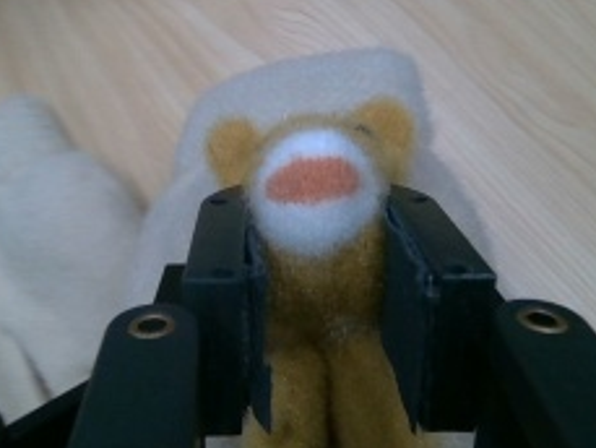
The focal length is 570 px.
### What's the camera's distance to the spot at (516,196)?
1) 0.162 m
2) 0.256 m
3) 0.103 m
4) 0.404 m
2)

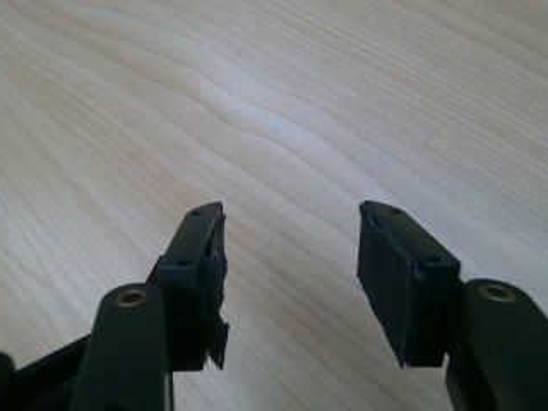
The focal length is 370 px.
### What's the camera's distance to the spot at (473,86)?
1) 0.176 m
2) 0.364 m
1)

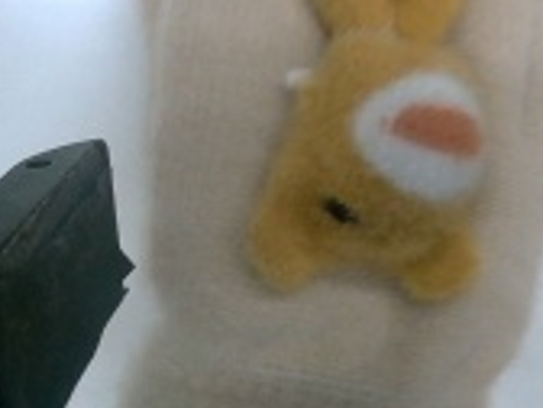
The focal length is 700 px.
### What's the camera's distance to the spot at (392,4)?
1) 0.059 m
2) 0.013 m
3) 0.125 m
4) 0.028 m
3)

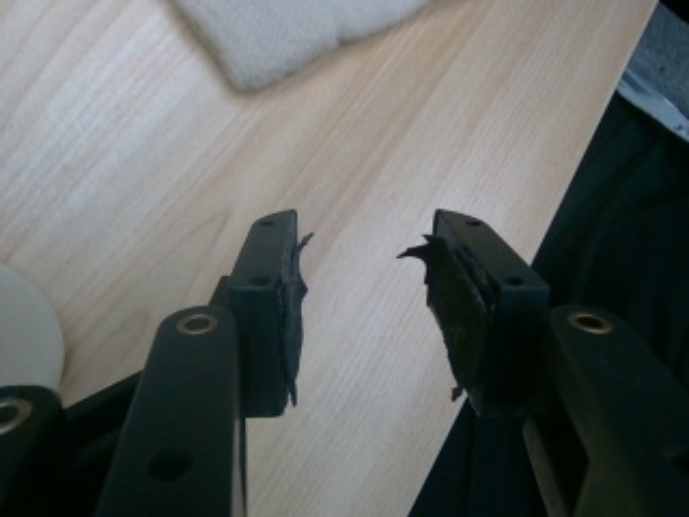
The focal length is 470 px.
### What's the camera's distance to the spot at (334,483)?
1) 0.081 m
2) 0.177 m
2)

